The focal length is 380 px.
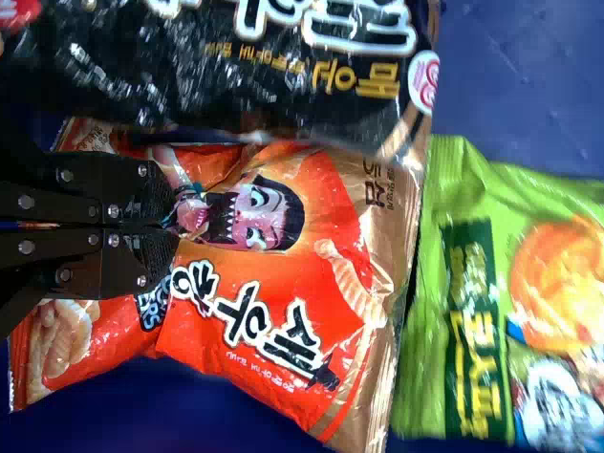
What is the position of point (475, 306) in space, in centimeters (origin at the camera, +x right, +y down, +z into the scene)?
(9.0, 4.1, 19.4)

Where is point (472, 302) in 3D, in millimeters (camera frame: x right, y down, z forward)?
(88, 40, 194)

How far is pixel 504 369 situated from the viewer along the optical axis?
0.624 feet

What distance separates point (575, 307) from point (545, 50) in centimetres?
14.6

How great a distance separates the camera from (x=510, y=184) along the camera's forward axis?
0.198 meters

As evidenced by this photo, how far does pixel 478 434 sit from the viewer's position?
195 mm

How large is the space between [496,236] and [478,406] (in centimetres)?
8.9

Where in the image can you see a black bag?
(235, 87)

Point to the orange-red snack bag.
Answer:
[281,326]

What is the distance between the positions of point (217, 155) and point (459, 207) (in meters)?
0.130

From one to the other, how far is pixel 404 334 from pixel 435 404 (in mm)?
39

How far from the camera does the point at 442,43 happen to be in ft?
0.731

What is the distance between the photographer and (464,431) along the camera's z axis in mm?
197

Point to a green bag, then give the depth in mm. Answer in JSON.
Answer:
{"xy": [463, 311], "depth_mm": 196}

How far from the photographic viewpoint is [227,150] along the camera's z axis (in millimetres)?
184

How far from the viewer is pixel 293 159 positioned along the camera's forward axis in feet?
0.527

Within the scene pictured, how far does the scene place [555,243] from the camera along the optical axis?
0.619ft
